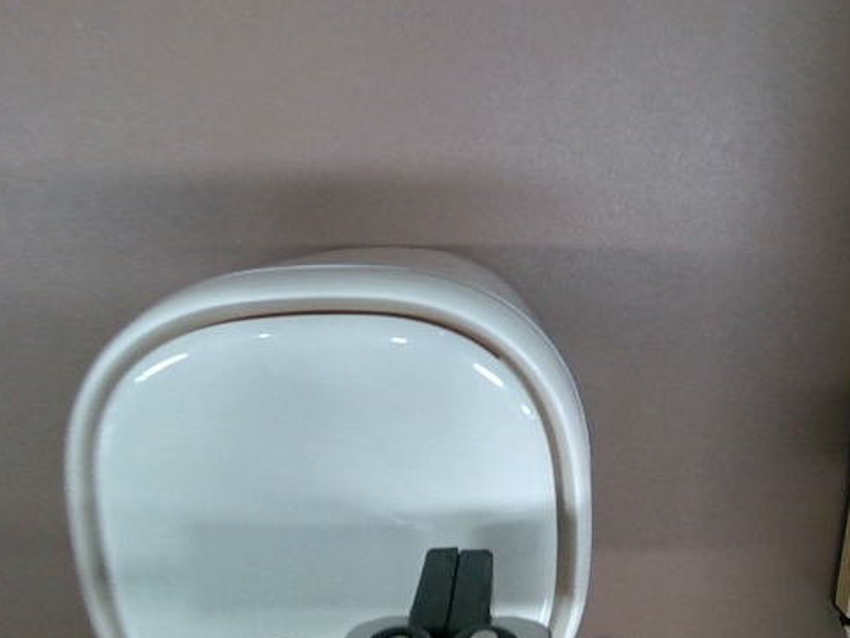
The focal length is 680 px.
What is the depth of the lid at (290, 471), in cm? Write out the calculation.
Real size ≈ 12.7 cm
Edge pixels: (69, 495), (586, 440)
Size in the image = sqrt((586 - 69)^2 + (495 - 440)^2) = 520 px
Depth = focal length * real size / size in the image = 680 * 12.7 / 520 = 16.6 cm
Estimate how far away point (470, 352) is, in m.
0.16
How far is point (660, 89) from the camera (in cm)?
27.9
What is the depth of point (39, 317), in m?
0.29
